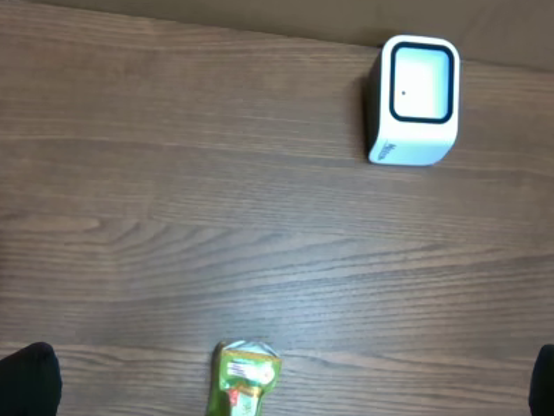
Looking at point (307, 84) and point (367, 377), the camera sits closer to point (367, 377).
Of point (219, 263) and point (155, 41), the more distant from the viewpoint is point (155, 41).
In camera coordinates, point (154, 126) has a depth of 51 cm.
Measured from the camera, point (363, 87) is 56 cm away.
The distance between the camera and point (200, 176) comes out to 50 cm.
Between point (154, 126) and point (307, 84), the distance is 19 cm.
